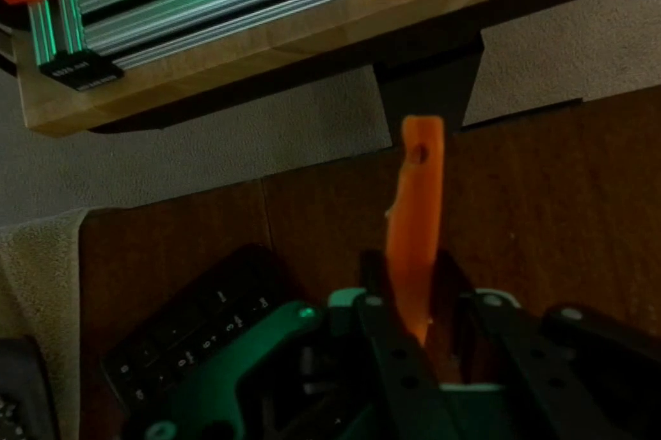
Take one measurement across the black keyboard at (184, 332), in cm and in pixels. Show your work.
Physical size: about 13.6 cm
Opposite edges: (112, 387), (278, 262)
Size in the image = sqrt((278 - 112)^2 + (387 - 262)^2) = 208 px
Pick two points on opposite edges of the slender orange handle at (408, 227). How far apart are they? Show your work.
Physical size: about 1.7 cm
Opposite edges: (389, 226), (439, 231)
Size in the image = sqrt((439 - 389)^2 + (231 - 226)^2) = 50 px
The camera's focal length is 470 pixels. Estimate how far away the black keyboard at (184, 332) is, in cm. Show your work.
Distance = focal length * physical size / size in the image = 470 * 13.6 / 208 = 30.7 cm
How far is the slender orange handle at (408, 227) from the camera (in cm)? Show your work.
Distance = focal length * physical size / size in the image = 470 * 1.7 / 50 = 16.0 cm
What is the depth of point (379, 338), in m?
0.103
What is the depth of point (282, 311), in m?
0.121
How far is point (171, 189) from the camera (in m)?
1.177
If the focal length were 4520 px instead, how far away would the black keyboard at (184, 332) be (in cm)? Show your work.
Distance = focal length * physical size / size in the image = 4520 * 13.6 / 208 = 295.5 cm
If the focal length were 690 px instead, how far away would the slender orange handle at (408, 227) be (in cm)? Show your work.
Distance = focal length * physical size / size in the image = 690 * 1.7 / 50 = 23.5 cm
